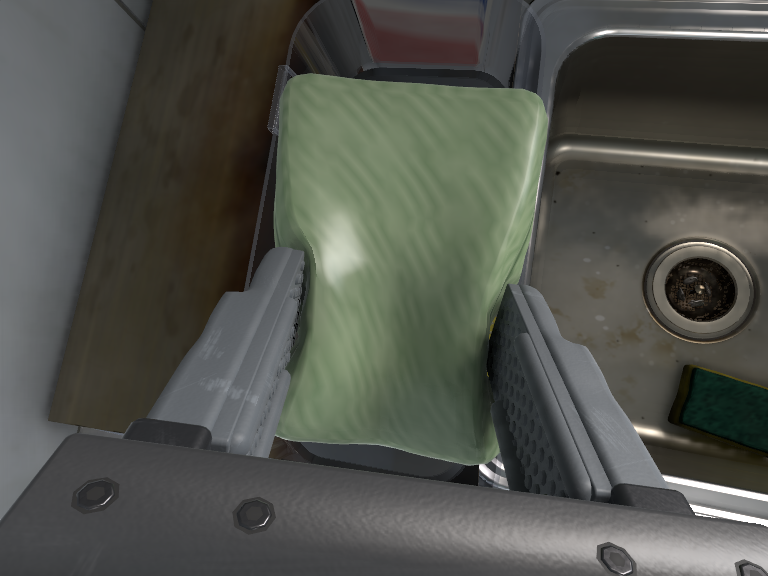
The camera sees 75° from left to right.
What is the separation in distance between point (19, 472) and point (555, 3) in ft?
1.620

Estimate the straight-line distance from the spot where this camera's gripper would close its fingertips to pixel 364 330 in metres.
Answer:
0.013

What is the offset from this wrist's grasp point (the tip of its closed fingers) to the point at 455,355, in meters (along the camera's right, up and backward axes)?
(0.016, -0.013, 0.012)

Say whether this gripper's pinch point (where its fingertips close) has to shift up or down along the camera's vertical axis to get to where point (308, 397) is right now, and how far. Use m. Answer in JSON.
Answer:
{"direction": "down", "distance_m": 0.025}

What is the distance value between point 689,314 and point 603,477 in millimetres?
556

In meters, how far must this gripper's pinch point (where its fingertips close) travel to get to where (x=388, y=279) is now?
0.009

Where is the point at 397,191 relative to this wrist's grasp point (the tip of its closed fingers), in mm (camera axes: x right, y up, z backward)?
(0, 35, -1)

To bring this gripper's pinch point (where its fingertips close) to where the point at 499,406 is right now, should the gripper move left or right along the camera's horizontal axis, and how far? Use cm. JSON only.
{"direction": "right", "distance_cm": 2.6}

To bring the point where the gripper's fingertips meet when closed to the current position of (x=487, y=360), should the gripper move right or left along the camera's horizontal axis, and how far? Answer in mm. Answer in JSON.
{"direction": "right", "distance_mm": 27}

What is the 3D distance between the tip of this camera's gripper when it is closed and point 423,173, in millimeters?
42

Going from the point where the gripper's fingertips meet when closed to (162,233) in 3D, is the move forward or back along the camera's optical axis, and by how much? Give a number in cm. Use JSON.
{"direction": "forward", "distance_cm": 11.9}

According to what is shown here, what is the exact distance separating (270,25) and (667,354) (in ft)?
1.622

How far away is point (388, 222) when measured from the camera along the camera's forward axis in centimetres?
15.3

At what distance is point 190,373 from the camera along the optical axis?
0.090m

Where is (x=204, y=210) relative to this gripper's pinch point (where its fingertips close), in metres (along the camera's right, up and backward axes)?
(-0.101, 0.047, -0.117)

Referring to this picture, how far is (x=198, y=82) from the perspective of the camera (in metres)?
0.284

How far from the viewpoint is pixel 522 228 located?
148mm

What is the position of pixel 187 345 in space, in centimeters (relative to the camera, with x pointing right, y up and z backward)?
(-10.1, -3.0, -25.9)

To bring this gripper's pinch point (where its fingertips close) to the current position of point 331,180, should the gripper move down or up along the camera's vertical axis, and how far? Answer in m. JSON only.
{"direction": "up", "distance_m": 0.038}

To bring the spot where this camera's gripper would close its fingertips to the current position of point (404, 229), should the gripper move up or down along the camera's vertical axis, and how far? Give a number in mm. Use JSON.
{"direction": "up", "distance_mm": 23}
